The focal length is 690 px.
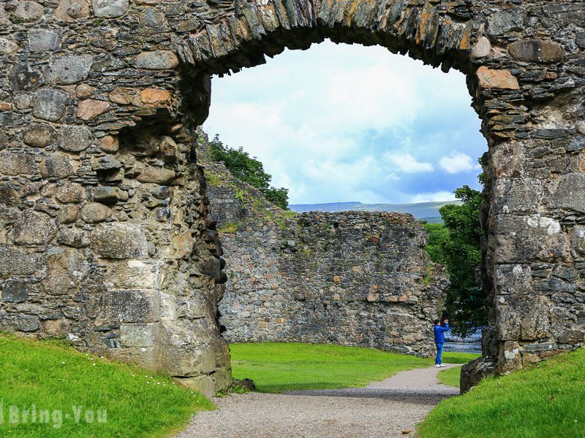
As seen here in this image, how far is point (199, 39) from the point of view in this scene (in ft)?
25.9

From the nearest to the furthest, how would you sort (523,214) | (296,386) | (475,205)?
(523,214) < (296,386) < (475,205)

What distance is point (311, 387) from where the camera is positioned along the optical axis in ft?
37.1

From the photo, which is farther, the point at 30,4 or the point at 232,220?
the point at 232,220

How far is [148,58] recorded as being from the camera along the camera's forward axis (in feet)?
26.3

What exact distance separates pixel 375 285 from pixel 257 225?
446cm

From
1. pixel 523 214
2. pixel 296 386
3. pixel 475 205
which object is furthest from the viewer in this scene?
pixel 475 205

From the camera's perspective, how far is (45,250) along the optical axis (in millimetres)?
8029

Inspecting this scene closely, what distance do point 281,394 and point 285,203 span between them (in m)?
32.1

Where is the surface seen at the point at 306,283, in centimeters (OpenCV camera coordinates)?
(45, 206, 2192)

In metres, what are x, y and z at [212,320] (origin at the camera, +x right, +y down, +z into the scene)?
(-0.98, 1.25, 8.44)

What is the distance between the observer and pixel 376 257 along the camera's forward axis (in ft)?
68.8

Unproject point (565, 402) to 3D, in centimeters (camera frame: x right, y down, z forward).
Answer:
(206, 139, 517)

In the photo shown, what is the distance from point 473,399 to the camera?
6247 millimetres

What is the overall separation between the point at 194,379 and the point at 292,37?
161 inches

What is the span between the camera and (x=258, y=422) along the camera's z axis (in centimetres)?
655

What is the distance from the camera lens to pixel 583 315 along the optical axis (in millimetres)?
6921

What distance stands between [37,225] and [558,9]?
6.31 m

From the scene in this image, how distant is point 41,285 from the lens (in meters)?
7.98

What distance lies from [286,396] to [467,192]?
53.0 ft

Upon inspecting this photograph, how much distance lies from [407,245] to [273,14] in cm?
1389

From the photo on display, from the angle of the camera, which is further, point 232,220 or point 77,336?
point 232,220

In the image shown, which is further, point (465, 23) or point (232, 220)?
point (232, 220)
